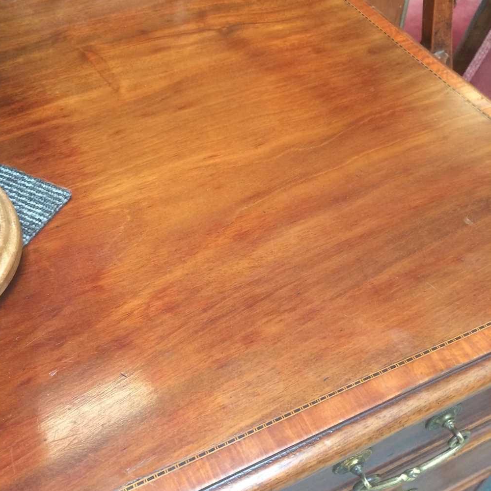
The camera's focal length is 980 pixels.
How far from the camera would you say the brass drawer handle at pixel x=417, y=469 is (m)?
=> Approximately 0.838 metres.
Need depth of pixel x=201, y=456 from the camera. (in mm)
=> About 712 millimetres from the camera.
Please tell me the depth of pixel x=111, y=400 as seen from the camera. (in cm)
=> 72.9 centimetres.
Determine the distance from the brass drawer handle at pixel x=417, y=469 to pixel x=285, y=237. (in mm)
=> Looks like 233 millimetres.
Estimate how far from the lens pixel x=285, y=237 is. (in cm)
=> It's roughly 79.9 centimetres from the lens.
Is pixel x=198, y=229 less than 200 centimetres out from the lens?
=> Yes.
